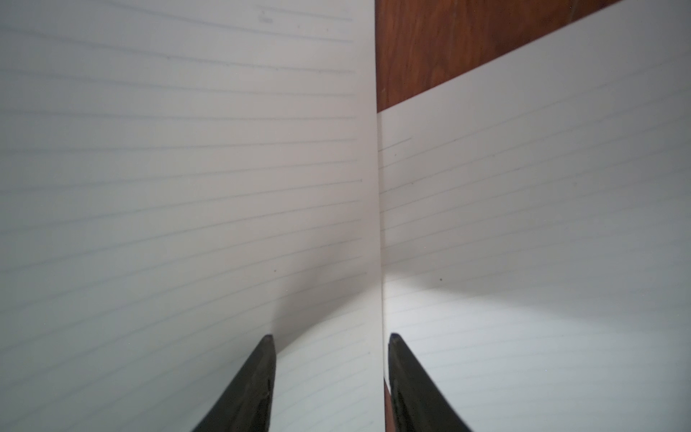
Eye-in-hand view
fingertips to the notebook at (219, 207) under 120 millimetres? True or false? true
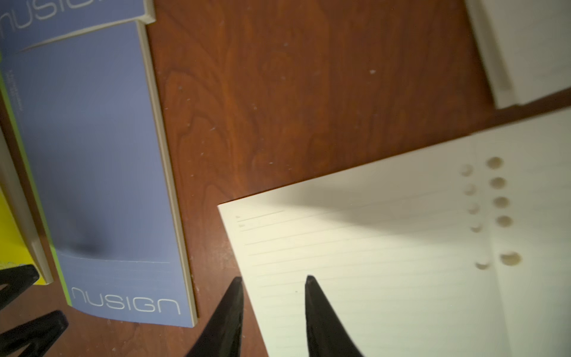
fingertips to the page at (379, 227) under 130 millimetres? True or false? true
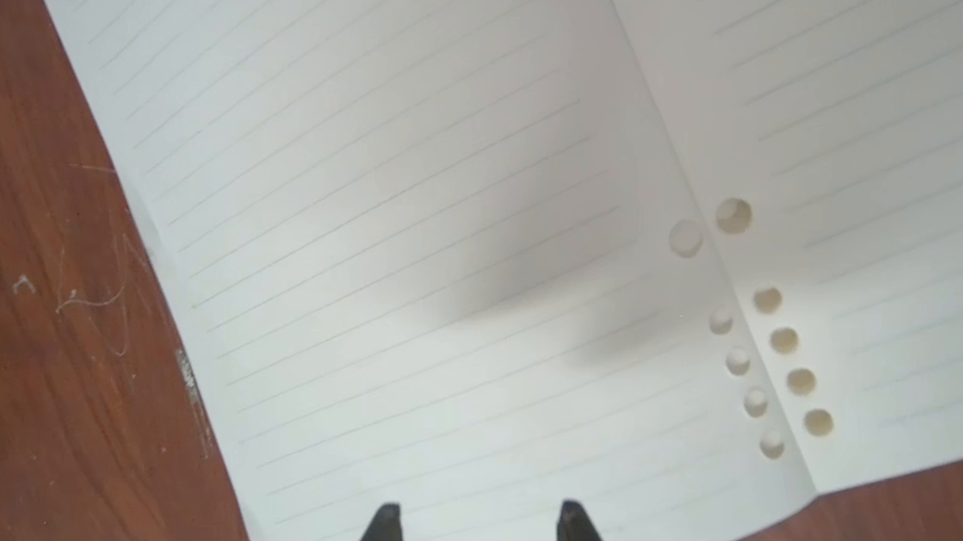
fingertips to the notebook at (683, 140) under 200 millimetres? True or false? true
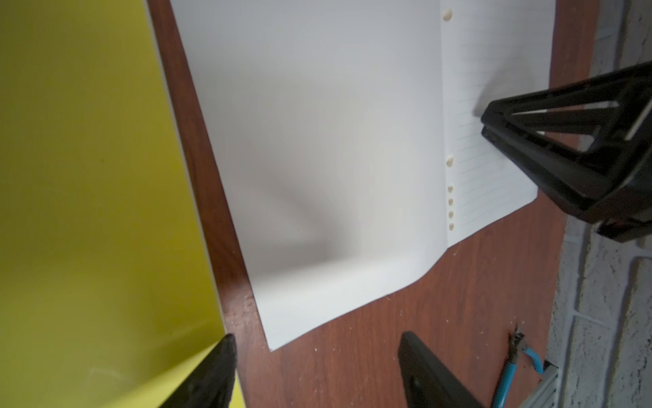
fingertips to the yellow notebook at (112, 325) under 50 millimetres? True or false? false
